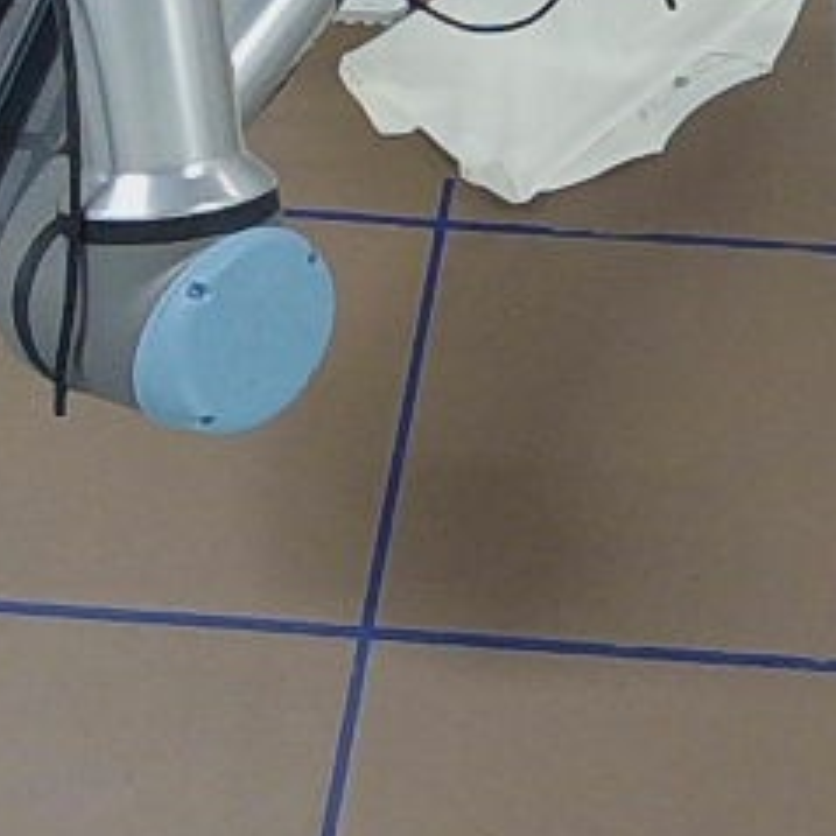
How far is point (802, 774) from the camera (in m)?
0.960
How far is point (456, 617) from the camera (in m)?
1.029
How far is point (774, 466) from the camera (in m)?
1.103
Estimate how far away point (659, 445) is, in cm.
111.5
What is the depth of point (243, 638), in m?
1.019
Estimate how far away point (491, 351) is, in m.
1.167
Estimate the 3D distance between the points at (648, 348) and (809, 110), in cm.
33.7
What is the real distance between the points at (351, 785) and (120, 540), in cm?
28.5
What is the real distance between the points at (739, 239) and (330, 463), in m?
0.435
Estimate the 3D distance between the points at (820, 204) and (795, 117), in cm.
11.4
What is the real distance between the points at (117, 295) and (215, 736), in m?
0.461
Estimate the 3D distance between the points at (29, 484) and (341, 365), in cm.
27.5
